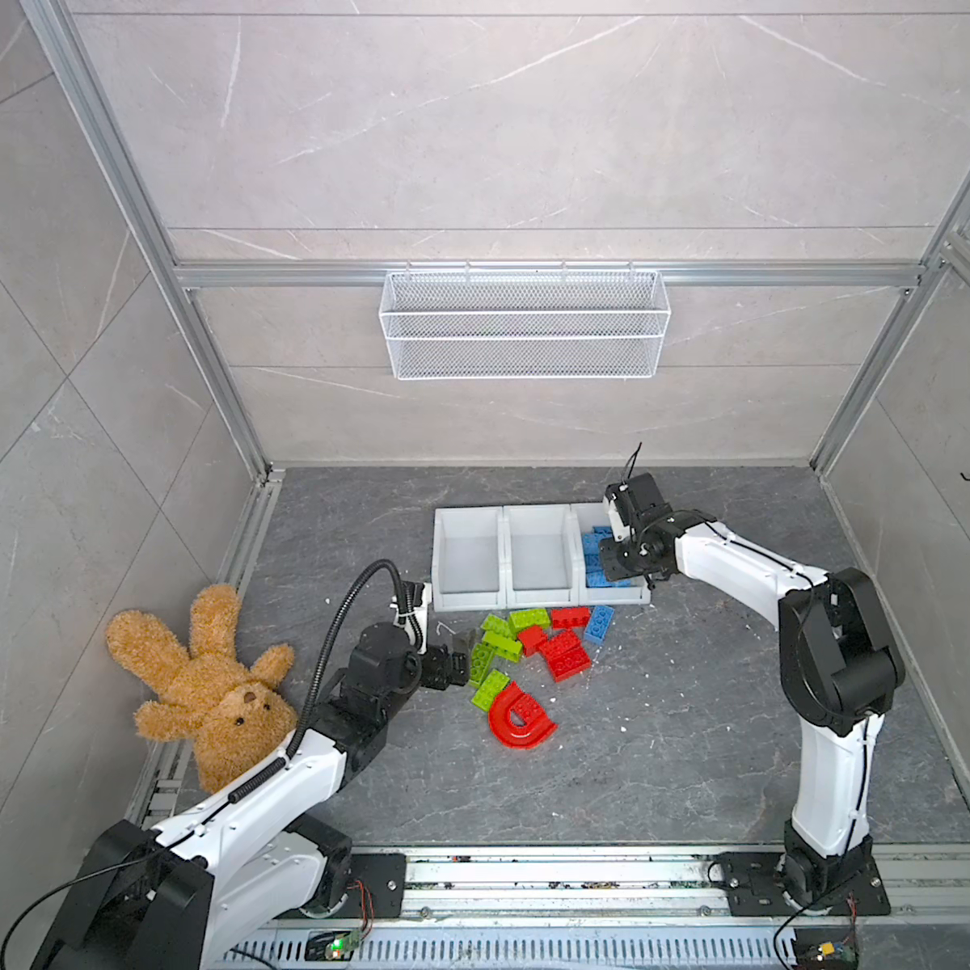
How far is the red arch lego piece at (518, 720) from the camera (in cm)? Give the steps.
Physical size ~ 9.7 cm
Opposite edges: (494, 696), (541, 743)
Apparent size = sqrt((541 - 494)**2 + (743 - 696)**2) = 66 px
Focal length ~ 590 px
Distance = focal length * physical size / apparent size = 590 * 9.7 / 66 = 86.7 cm
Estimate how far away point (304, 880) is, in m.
0.612
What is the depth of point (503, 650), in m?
0.945
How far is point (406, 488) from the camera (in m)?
1.200
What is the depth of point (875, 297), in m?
0.990
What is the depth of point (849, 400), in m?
1.138
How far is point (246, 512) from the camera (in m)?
1.227
